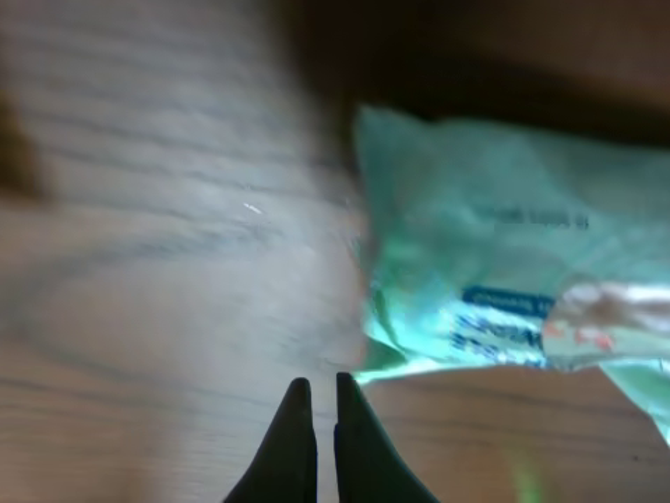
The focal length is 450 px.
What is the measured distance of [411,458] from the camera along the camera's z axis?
7.47 inches

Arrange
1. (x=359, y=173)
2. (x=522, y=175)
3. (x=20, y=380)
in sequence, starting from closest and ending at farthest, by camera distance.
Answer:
(x=522, y=175) → (x=359, y=173) → (x=20, y=380)

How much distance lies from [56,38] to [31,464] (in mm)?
181

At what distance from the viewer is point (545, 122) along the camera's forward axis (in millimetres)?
108

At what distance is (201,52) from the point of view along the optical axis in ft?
0.314

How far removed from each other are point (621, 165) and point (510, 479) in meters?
0.157

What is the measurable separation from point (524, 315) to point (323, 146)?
58 millimetres

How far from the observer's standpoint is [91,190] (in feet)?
0.372

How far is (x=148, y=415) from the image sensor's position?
168 millimetres

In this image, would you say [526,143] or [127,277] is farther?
[127,277]

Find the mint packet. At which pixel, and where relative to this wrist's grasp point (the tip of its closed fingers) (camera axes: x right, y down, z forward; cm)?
(539, 252), offset (4.6, -3.4, -0.3)

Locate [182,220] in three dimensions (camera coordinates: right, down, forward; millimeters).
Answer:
(-41, -8, 119)

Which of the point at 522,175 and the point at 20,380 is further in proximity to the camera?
the point at 20,380

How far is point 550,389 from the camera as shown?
165mm

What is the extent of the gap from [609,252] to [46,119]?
0.126 m

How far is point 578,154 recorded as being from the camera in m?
0.098

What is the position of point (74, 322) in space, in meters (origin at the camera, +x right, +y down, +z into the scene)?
(-0.083, 0.022, 0.140)

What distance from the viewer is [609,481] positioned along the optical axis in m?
0.203
